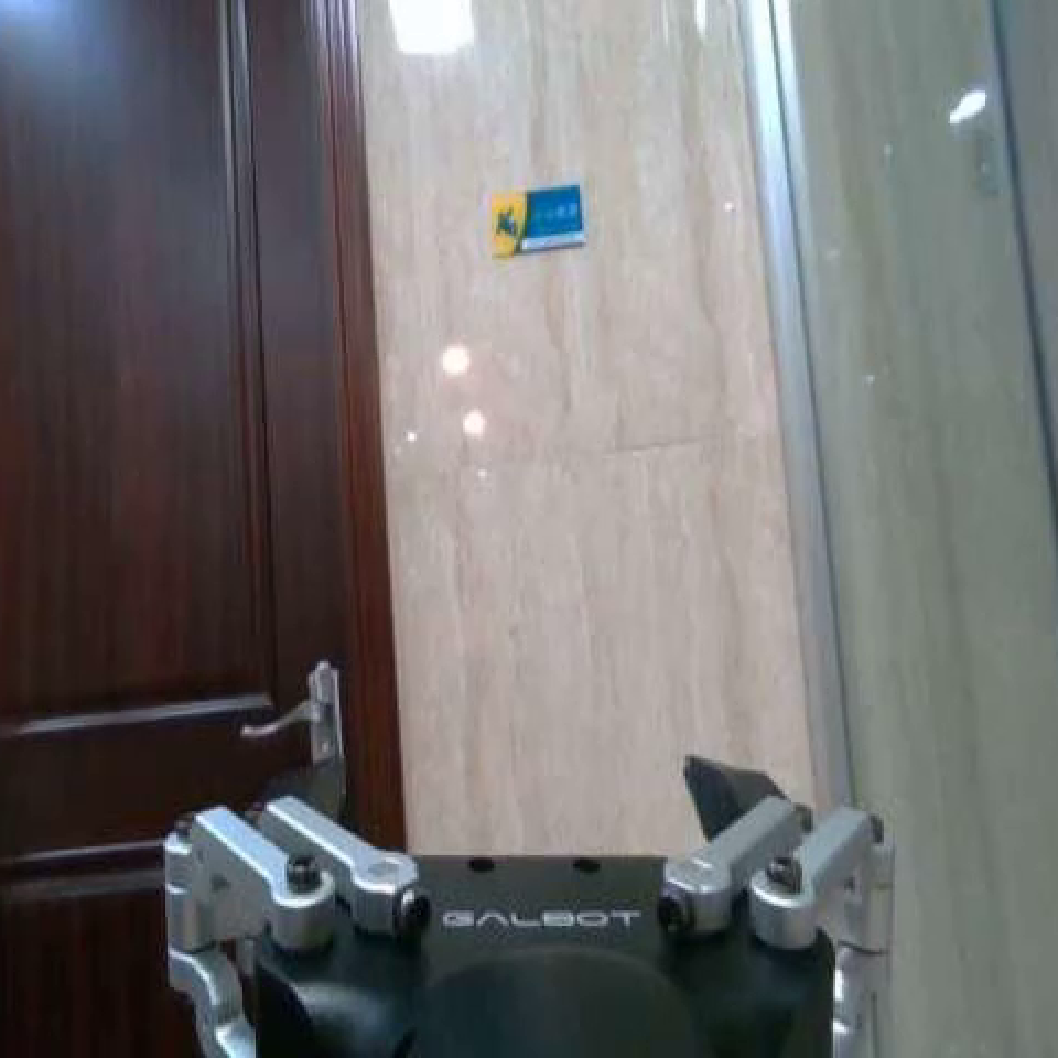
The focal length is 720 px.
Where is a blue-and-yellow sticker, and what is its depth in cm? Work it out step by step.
Location: (545, 219)
Opposite edges: (491, 227), (583, 216)
Apparent size = sqrt((583 - 491)**2 + (227 - 216)**2) = 93 px
Real size ~ 12.2 cm
Distance = focal length * real size / apparent size = 720 * 12.2 / 93 = 94.5 cm
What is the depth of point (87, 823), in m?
1.019
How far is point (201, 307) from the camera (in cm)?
106.7
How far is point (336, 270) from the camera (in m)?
0.948
